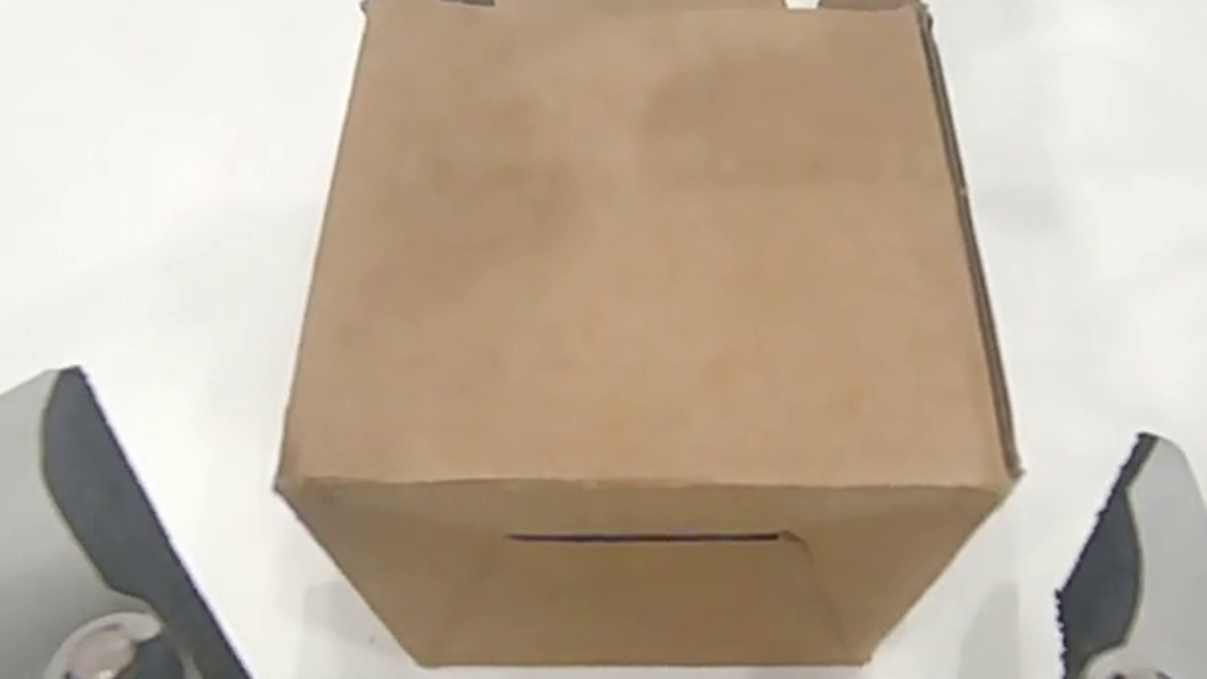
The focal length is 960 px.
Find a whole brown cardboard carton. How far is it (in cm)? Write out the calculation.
Position in the image: (650, 373)
Opposite edges: (311, 290), (984, 290)
Size in the image = 984 - 311 = 673 px
True size ≈ 7.9 cm
Depth = focal length × true size / size in the image = 960 × 7.9 / 673 = 11.3 cm
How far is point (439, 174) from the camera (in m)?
0.120
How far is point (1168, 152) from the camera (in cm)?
23.5
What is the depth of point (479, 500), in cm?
10.4
